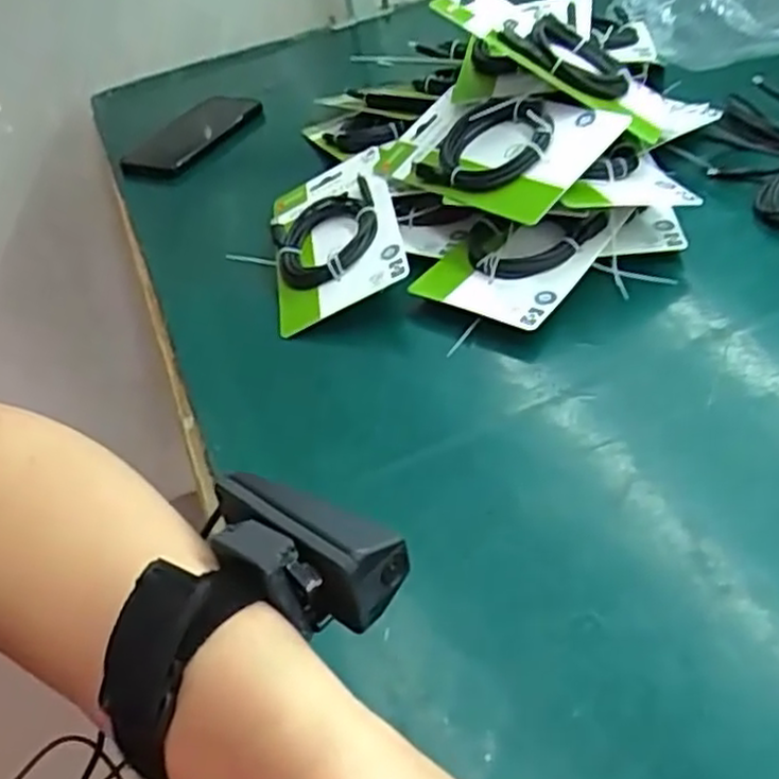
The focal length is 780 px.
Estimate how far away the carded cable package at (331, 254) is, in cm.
58.1
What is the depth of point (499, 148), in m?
0.541
